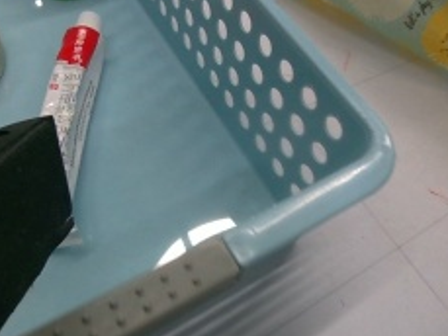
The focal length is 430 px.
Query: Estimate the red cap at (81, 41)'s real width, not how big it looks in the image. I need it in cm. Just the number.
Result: 1.6
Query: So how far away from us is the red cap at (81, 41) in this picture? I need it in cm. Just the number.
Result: 21.6
